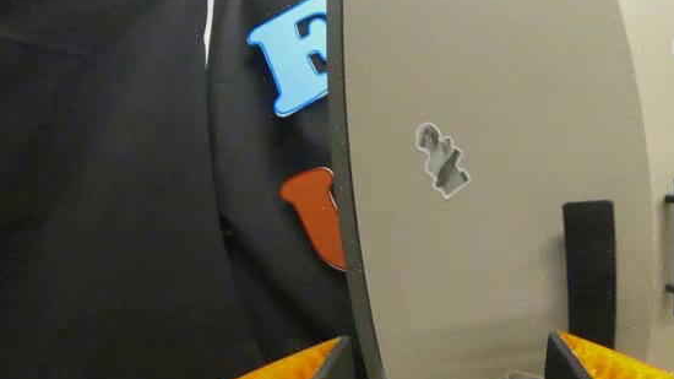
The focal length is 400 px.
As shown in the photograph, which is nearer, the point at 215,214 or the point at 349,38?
the point at 349,38

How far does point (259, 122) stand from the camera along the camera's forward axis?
101.1 centimetres

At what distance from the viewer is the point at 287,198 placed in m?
1.03

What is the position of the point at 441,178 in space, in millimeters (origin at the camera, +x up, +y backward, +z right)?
(10, -304, 82)

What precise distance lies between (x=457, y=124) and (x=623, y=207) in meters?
0.14

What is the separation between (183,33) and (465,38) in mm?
815

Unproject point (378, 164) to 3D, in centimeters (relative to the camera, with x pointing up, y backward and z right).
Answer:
(2.4, -34.6, 3.5)

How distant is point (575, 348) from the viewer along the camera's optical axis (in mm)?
114

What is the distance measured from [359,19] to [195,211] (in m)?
0.72

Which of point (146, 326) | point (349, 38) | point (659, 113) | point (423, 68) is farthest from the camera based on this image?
point (146, 326)

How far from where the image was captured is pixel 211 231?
3.180ft

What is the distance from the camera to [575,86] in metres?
0.23

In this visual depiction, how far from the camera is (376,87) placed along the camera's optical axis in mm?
340

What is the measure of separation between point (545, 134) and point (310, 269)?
34.02 inches

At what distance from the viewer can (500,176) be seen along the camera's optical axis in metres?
0.27

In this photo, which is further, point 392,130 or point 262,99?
point 262,99

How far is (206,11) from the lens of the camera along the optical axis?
36.17 inches

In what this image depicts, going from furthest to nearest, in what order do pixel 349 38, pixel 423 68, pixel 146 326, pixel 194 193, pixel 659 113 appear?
1. pixel 194 193
2. pixel 146 326
3. pixel 349 38
4. pixel 423 68
5. pixel 659 113

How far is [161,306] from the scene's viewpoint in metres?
0.78

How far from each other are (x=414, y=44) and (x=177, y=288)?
2.581 ft

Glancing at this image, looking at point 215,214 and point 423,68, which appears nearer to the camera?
point 423,68

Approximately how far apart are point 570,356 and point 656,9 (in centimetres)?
31.4

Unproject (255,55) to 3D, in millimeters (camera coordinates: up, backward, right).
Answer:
(392, -1000, -239)
